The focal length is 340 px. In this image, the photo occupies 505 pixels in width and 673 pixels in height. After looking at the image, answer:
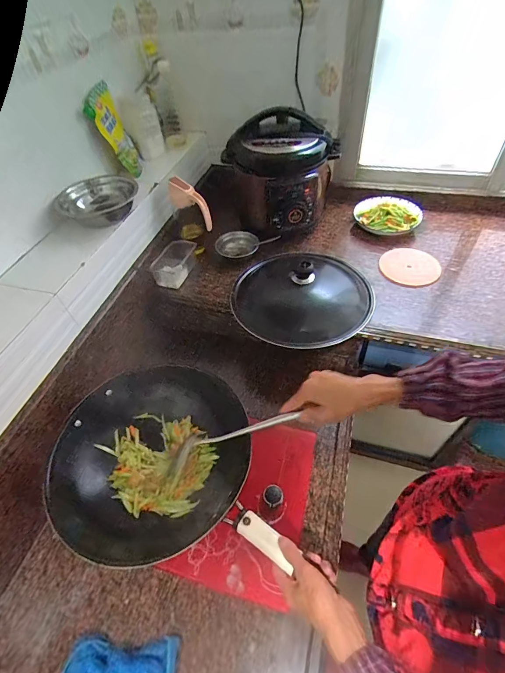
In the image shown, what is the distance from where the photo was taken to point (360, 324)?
76.6cm

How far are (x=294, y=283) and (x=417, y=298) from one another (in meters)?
0.29

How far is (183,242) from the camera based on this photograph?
0.92 metres

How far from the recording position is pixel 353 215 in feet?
3.29

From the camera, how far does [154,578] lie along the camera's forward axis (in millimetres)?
611

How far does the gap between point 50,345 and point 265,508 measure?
1.718 ft

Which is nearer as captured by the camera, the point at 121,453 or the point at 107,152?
the point at 121,453

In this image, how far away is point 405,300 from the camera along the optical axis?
800 millimetres

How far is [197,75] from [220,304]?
0.73m

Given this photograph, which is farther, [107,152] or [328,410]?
[107,152]

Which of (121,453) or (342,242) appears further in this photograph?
(342,242)

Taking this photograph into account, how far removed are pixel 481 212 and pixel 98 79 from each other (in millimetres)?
1060

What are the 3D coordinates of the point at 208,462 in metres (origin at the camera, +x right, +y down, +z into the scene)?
(-0.083, 0.241, 0.643)

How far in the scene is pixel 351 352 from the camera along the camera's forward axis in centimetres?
85.3

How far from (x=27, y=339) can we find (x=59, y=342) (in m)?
0.05

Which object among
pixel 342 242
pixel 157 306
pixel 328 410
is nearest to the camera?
pixel 328 410

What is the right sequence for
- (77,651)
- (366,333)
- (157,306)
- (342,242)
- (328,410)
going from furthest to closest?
(342,242), (157,306), (366,333), (77,651), (328,410)

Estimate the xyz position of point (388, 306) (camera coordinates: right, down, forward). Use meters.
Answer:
(0.322, -0.072, 0.799)

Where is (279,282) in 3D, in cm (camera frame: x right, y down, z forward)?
(6.4, -13.0, 81.0)

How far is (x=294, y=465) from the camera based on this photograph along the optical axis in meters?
0.71

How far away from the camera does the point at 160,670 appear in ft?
1.71

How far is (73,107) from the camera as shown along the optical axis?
2.575 feet

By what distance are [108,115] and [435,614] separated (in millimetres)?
1122
